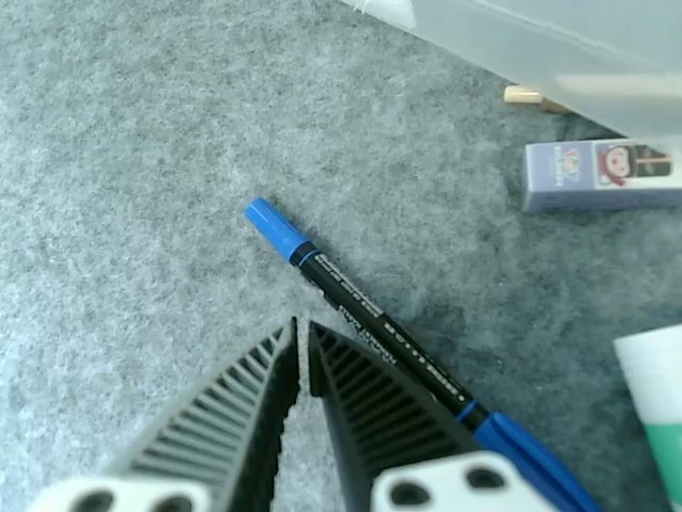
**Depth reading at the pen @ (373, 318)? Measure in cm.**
14.4

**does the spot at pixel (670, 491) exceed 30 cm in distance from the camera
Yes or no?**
no

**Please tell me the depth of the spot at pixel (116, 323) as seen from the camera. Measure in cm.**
17.3

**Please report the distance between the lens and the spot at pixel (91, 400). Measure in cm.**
17.0

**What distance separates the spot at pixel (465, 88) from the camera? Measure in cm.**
15.7

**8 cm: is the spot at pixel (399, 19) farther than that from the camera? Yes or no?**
yes

